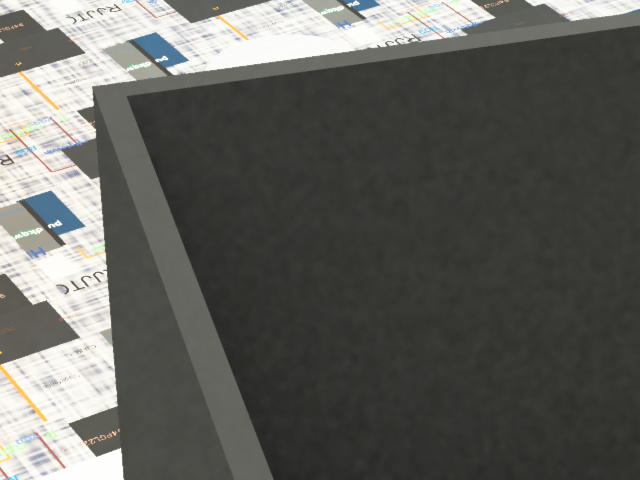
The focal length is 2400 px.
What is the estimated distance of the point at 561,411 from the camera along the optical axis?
0.66 metres

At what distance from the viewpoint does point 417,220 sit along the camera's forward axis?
0.61 m

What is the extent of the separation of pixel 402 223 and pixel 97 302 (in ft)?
4.92

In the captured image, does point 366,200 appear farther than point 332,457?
No

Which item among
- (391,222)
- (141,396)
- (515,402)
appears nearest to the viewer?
(141,396)

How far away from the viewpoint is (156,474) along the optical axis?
1.859 feet

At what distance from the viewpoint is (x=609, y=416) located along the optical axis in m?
0.66

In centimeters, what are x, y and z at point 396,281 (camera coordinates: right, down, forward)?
(2.0, 1.1, 62.1)

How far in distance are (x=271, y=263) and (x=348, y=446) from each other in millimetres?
65

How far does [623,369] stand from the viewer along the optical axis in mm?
656

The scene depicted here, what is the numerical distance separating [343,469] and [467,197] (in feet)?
0.29

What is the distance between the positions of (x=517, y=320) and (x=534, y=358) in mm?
14

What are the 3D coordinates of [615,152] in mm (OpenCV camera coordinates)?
(76, -23, 617)

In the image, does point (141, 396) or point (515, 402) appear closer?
point (141, 396)

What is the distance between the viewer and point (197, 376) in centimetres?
47.6

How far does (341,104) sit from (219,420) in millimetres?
145

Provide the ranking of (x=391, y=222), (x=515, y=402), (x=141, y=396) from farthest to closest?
1. (x=515, y=402)
2. (x=391, y=222)
3. (x=141, y=396)

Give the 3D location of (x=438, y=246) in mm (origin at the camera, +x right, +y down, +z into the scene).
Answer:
(31, 2, 618)

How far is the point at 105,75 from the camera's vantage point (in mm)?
2446

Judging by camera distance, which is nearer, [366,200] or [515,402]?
[366,200]

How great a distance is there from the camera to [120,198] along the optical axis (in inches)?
21.85

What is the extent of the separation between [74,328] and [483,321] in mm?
1452

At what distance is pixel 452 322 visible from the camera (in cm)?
63.2
